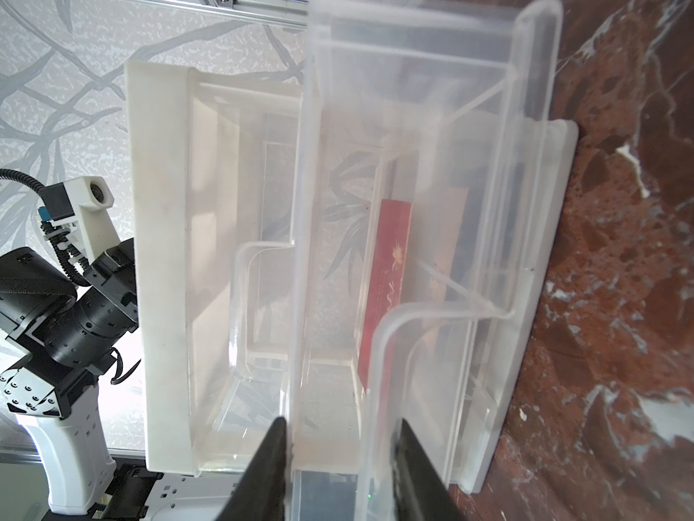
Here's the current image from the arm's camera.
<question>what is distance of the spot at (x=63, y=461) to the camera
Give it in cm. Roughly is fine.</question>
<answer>34 cm</answer>
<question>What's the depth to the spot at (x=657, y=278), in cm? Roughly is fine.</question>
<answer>12 cm</answer>
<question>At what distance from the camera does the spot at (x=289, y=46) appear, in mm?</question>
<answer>617 mm</answer>
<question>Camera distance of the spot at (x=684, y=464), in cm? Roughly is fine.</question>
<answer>10 cm</answer>
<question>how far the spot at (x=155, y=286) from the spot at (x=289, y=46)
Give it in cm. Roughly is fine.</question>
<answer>64 cm</answer>
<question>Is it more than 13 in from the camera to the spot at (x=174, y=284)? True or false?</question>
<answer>false</answer>
